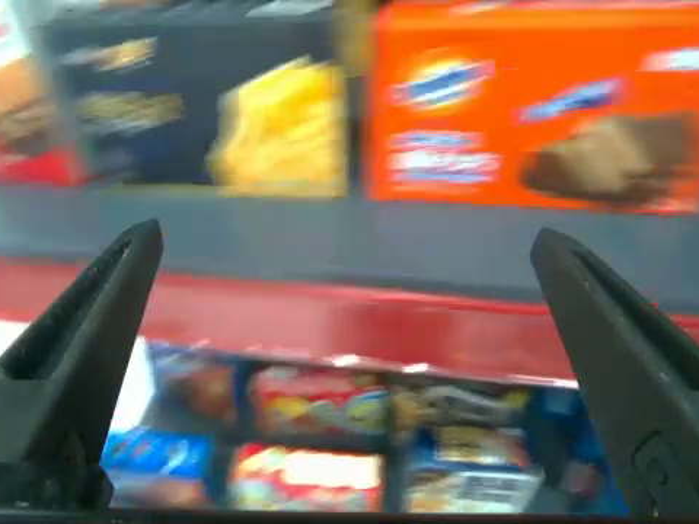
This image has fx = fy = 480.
**Tell me how far into the scene the dark box seen at [207, 101] sits, measured from the camera. Measure in metres. Just the number.**
0.259

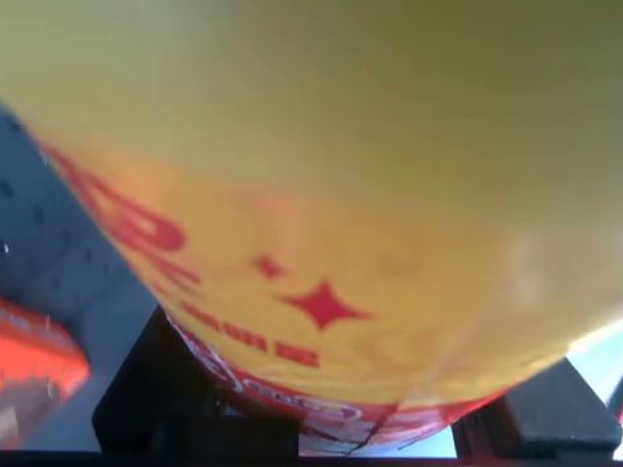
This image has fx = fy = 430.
**Tell me how far into the scene the point at [120, 292] sits, measured from the camera. Measure in metres. Just the number.**
0.291

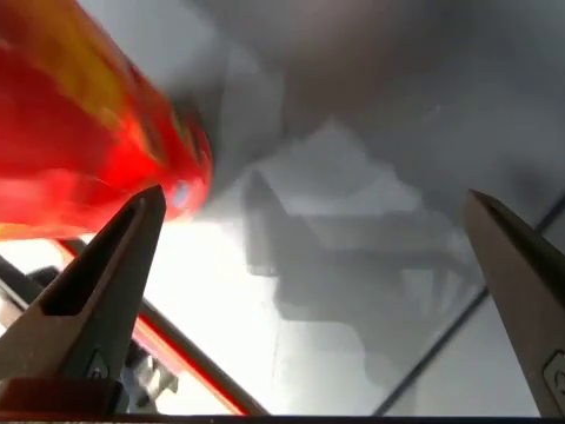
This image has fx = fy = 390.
**Tell me how far into the scene the can seen at [31, 130] sits, measured from the camera. Measure in metres. Just the number.**
0.080

